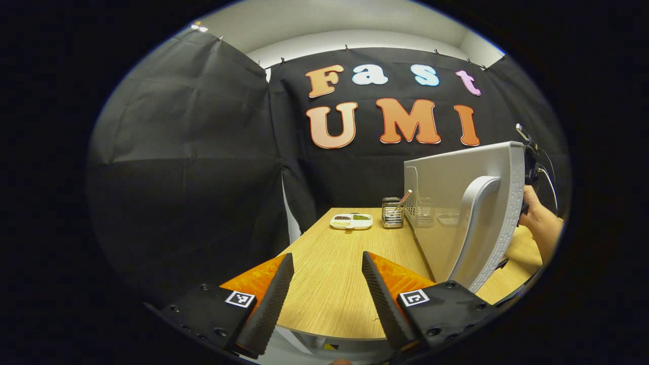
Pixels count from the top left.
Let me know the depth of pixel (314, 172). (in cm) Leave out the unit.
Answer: 102.4
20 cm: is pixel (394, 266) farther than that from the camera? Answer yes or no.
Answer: no
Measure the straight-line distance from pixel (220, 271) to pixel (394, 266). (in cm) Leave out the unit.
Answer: 77.9
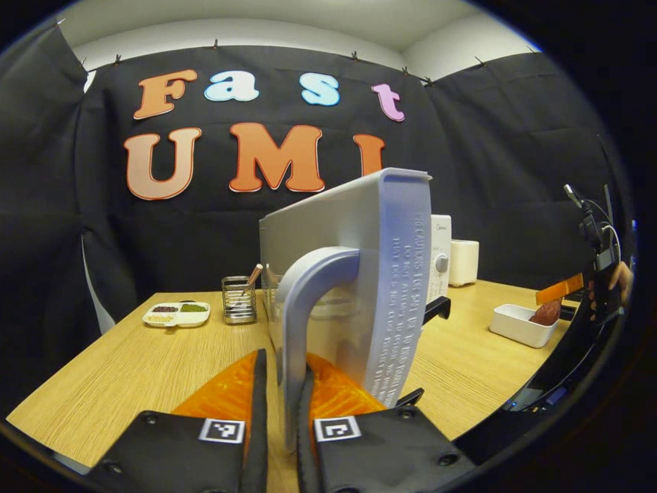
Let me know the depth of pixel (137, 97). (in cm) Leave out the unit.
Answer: 60.3
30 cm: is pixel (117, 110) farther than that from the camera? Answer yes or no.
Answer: yes
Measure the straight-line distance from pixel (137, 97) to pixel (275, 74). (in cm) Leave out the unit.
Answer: 63.8
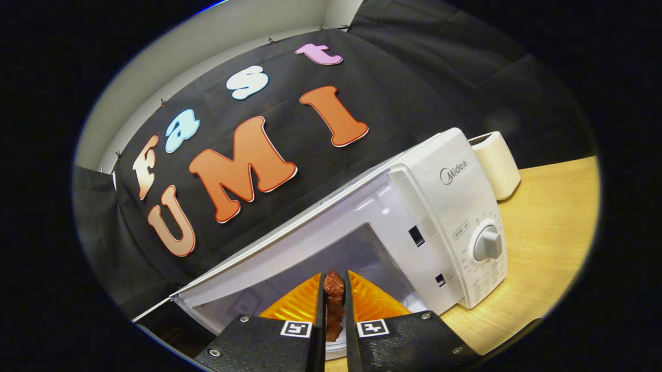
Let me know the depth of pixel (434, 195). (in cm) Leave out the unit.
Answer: 11.4
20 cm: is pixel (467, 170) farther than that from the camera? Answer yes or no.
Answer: no
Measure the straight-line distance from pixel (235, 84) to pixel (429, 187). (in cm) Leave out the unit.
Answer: 86.9
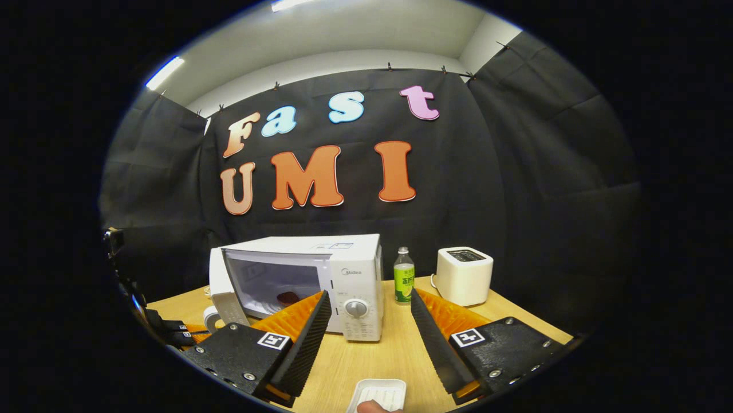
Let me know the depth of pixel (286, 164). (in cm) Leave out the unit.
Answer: 77.7
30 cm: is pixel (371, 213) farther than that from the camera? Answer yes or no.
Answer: yes
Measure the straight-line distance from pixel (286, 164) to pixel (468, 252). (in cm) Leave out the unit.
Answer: 84.9
